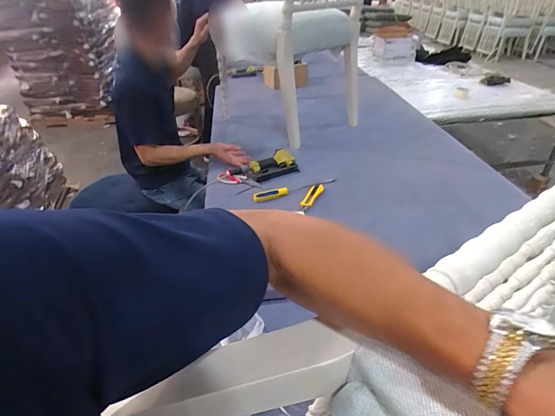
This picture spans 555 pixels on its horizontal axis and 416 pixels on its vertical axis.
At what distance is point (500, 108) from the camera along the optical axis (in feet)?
6.880

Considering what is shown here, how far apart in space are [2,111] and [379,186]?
2.478m

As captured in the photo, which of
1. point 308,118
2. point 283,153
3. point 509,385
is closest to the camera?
point 509,385

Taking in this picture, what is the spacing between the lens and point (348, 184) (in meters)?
1.253

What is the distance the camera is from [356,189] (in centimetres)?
123.8

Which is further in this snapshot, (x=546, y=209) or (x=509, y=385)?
(x=546, y=209)

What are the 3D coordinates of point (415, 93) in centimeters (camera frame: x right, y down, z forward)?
(96.3, -80.0, 247.1)

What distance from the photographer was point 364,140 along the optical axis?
4.656ft

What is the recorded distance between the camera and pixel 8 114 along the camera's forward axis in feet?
7.646

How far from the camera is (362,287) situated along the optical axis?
0.847 feet

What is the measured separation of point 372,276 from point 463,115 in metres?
2.245

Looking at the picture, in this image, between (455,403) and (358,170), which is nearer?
(455,403)

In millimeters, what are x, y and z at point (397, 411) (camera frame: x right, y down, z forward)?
(84, 142, 248)

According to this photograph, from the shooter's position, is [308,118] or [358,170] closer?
[358,170]

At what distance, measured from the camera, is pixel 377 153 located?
4.206 feet

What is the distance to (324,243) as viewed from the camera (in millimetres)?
287

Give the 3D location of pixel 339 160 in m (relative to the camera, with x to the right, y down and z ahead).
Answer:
(0.238, -0.182, 1.357)

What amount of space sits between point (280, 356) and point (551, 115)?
2.750 meters

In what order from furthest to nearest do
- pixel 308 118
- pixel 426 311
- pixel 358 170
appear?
pixel 308 118, pixel 358 170, pixel 426 311

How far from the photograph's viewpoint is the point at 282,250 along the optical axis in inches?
11.29

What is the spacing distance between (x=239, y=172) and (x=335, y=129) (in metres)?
0.594

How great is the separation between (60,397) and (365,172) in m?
1.169

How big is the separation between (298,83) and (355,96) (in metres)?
0.613
